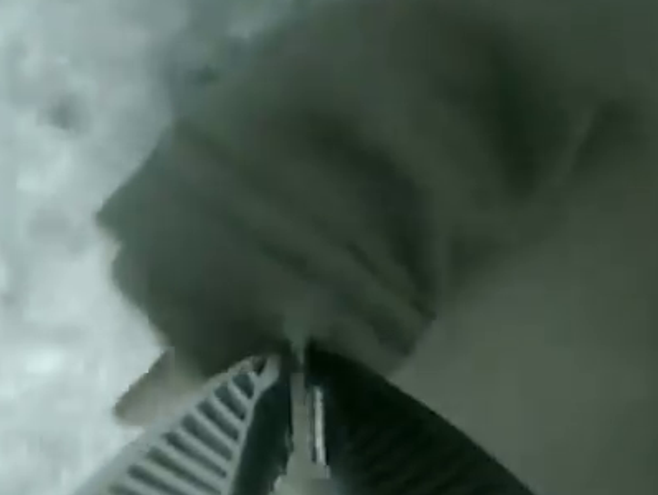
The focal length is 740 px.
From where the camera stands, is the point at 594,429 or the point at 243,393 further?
the point at 594,429

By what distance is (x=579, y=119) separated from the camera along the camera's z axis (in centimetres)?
12.4

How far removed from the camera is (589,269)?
0.452 feet

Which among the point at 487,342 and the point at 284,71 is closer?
the point at 284,71

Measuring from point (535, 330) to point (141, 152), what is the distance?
8.1 centimetres

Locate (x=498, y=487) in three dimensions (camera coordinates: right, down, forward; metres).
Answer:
(0.021, 0.030, 0.093)

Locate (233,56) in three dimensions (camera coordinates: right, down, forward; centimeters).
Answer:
(-1.7, -3.3, 13.0)

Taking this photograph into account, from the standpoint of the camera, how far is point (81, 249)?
0.473ft

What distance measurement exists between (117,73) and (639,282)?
0.103 meters

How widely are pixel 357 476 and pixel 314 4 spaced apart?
77 mm

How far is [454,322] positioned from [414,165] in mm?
34

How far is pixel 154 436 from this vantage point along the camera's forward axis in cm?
10.5

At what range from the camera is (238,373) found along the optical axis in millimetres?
120

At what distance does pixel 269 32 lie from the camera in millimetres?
128

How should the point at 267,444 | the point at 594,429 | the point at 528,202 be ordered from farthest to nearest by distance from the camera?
the point at 594,429, the point at 528,202, the point at 267,444

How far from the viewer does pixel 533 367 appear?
0.146m

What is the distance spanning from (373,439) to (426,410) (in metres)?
0.011

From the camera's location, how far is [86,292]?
0.483 feet

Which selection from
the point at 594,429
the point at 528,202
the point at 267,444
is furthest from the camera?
the point at 594,429

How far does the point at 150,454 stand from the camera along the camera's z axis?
100mm

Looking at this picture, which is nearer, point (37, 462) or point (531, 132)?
point (531, 132)

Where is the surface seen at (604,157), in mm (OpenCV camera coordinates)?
(48, -16, 129)
